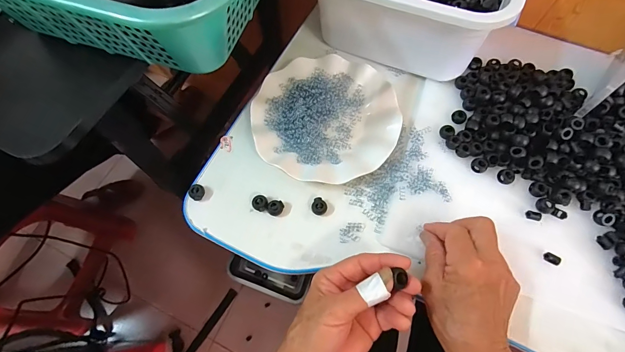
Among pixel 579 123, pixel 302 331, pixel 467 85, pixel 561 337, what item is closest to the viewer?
pixel 302 331

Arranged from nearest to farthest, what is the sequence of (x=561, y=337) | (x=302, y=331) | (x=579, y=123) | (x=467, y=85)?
(x=302, y=331)
(x=561, y=337)
(x=579, y=123)
(x=467, y=85)

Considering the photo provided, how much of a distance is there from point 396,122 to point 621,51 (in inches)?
12.86

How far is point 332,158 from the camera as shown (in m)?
0.39

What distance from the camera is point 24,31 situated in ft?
1.16

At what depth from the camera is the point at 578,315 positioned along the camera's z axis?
0.33m

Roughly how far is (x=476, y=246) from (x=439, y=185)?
9.2cm

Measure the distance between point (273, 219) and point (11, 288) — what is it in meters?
0.95

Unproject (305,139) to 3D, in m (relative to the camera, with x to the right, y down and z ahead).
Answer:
(-0.008, -0.046, 0.394)

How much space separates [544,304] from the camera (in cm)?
33.3

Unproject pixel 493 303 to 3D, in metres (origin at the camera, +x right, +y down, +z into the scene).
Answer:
(0.152, 0.106, 0.271)

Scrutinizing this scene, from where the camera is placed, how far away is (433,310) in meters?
0.29

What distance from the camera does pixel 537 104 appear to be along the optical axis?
0.39 m

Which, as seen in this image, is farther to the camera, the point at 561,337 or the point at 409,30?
the point at 409,30

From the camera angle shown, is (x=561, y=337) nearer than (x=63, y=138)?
No

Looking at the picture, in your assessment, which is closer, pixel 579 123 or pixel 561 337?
pixel 561 337

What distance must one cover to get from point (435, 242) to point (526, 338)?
5.10 inches

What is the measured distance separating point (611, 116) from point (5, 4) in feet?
2.09

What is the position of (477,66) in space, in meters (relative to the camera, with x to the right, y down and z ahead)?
(0.229, -0.153, 0.436)

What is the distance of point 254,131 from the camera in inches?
15.35

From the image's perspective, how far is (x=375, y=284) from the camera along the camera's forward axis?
28.1 cm

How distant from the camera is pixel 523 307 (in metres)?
0.34

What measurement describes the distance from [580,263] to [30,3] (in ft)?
1.96
